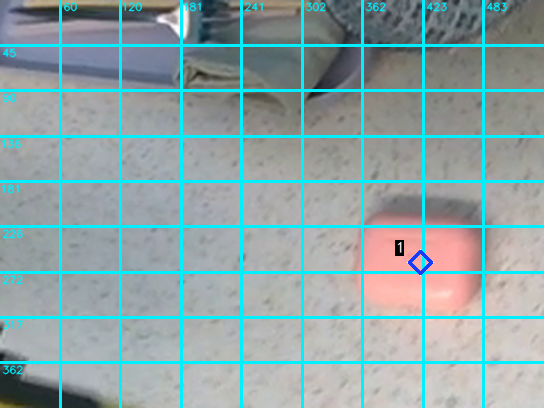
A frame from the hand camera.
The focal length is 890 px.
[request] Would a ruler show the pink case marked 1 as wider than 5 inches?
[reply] no
